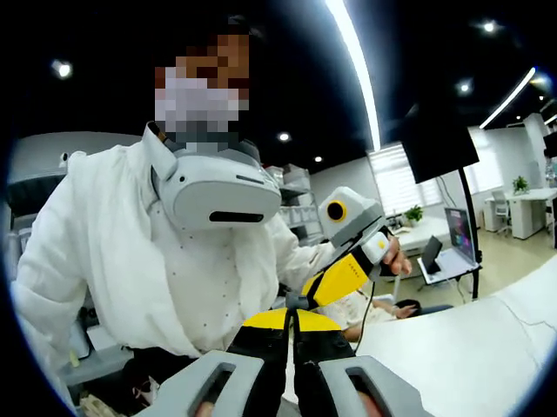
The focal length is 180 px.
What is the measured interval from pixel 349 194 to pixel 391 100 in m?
3.267

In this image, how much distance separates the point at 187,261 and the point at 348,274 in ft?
0.582

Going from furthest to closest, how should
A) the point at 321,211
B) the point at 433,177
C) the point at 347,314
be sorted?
the point at 347,314 → the point at 433,177 → the point at 321,211

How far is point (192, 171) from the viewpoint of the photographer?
0.495 feet

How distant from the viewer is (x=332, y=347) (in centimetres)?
6.7

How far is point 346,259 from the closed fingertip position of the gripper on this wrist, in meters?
0.057

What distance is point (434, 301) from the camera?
1.494 m

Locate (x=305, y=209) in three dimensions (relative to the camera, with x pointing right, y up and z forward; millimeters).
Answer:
(266, 185, 2809)

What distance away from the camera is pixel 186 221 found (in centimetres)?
17.3

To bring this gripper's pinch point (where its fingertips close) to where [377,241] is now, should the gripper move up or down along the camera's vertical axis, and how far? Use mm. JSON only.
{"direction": "up", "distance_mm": 43}

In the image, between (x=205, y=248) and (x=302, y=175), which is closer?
(x=205, y=248)

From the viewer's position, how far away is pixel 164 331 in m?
0.141

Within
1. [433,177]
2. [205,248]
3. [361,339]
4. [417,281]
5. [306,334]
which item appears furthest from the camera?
[417,281]

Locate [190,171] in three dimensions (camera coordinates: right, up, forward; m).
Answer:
(-0.091, 0.047, 0.150)

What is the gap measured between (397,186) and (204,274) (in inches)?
186.93

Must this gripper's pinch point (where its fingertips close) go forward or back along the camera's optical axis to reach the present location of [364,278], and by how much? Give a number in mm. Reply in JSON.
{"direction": "forward", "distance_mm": 19}

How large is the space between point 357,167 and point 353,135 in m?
1.142

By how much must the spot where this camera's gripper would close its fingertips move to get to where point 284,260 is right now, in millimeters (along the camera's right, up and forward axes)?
(-12, -26, 293)

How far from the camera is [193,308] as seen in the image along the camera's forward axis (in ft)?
0.605

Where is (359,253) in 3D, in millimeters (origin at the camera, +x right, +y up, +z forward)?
(62, -27, 151)

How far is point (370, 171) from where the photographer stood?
4202mm

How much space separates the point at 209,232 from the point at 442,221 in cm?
305.5

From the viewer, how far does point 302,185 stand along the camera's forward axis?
3.023 metres

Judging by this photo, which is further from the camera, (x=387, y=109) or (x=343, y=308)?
(x=387, y=109)

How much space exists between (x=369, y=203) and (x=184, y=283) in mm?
240

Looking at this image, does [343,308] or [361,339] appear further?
[343,308]

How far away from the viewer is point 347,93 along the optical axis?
2049 mm
